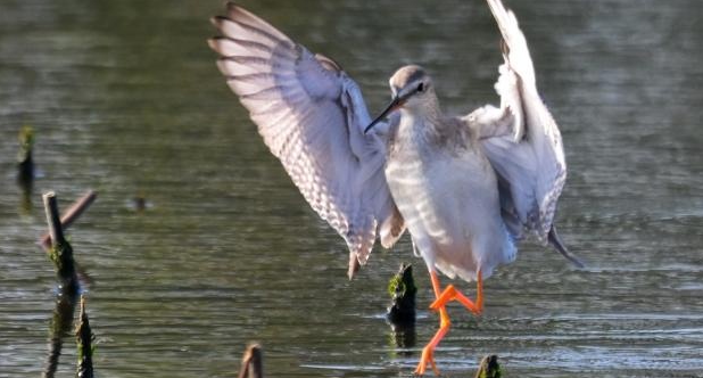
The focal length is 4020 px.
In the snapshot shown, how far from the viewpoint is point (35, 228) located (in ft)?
86.7

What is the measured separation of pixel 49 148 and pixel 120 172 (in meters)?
1.49

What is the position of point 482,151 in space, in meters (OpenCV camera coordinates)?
(0.66, -0.19, 20.15)

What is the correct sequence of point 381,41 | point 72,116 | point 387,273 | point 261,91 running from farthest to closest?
point 381,41, point 72,116, point 387,273, point 261,91

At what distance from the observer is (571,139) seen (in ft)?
102

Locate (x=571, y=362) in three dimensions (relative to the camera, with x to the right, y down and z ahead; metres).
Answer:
(1.12, 0.88, 20.51)

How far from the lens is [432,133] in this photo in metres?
19.9

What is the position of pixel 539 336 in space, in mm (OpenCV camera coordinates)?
(1009, 790, 21576)

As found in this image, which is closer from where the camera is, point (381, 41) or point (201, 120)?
point (201, 120)

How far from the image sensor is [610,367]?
20356mm

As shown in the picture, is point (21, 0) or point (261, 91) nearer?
point (261, 91)

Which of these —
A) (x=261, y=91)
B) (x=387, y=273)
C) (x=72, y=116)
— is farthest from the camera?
(x=72, y=116)

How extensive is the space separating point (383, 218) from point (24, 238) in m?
5.22

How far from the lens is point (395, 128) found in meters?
20.4

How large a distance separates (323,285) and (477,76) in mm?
11888

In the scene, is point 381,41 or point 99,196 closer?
point 99,196

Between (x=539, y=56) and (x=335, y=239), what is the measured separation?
36.9ft

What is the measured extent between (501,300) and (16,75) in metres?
13.3

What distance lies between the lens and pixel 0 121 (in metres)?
32.5

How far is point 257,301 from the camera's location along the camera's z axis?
904 inches

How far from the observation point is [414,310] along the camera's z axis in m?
22.4

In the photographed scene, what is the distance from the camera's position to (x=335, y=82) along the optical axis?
64.1ft

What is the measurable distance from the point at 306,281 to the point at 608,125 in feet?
28.3
